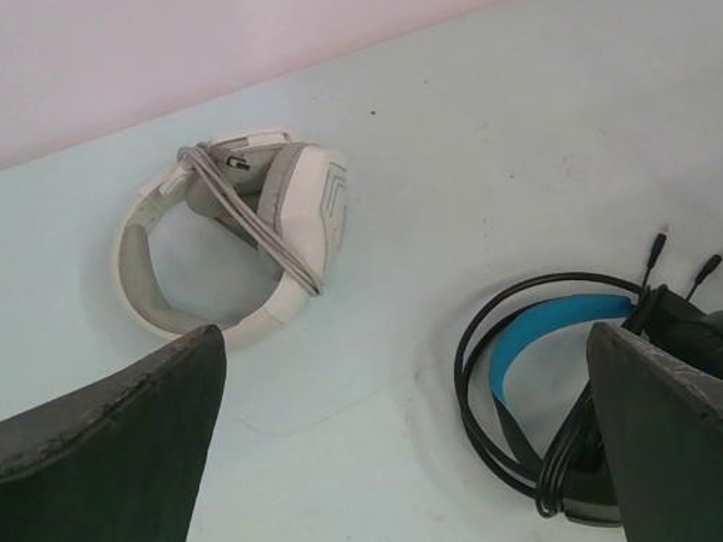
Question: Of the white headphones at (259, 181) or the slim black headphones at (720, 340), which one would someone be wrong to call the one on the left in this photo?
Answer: the slim black headphones

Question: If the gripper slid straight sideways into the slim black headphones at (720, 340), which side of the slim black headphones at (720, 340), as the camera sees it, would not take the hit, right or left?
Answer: right

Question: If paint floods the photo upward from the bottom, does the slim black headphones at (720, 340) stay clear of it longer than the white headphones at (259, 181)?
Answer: no

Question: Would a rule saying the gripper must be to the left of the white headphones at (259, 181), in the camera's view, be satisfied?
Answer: no

